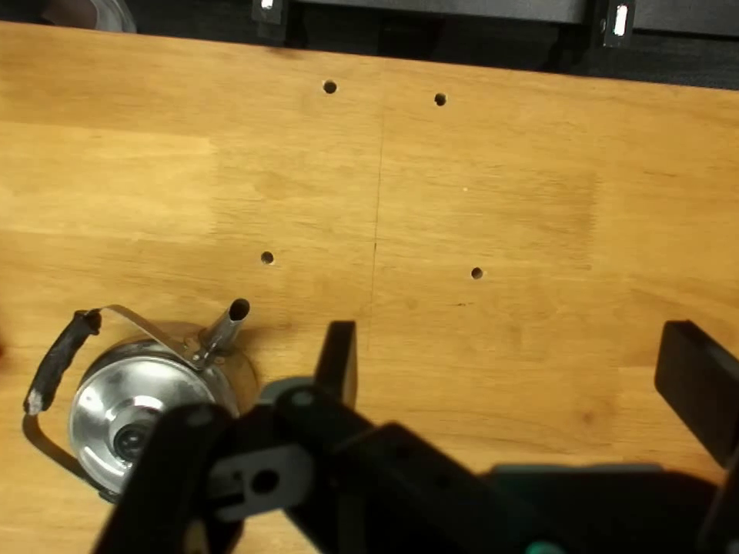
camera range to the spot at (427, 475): 3 inches
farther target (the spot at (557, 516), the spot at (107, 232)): The spot at (107, 232)
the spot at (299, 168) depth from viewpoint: 16 inches
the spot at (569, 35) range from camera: 16 inches
